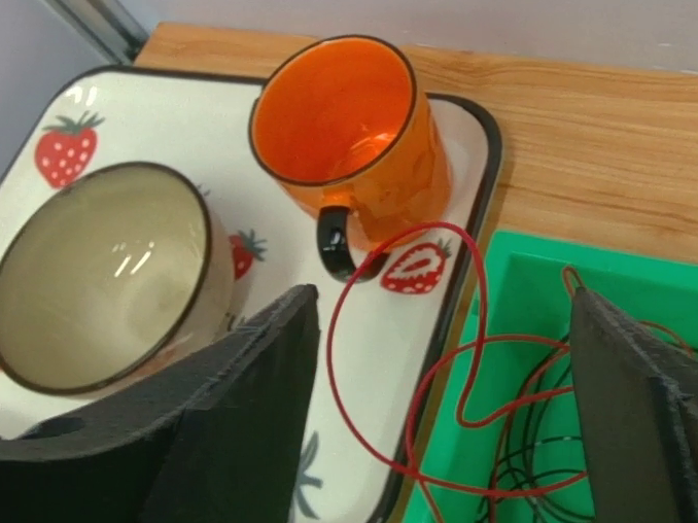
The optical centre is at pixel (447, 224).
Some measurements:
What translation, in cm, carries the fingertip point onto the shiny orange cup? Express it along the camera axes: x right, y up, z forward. (-5.9, 7.3, 24.0)
